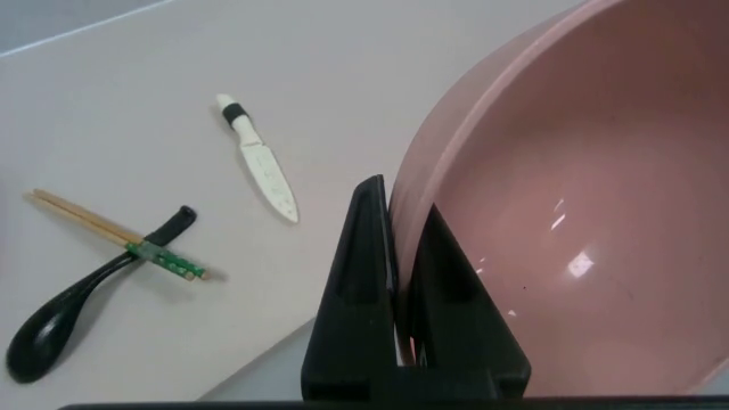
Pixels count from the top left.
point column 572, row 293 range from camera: 15 cm
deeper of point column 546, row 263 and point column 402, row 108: point column 402, row 108
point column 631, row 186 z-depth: 14 cm
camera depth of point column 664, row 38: 11 cm
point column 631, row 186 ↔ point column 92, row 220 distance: 39 cm
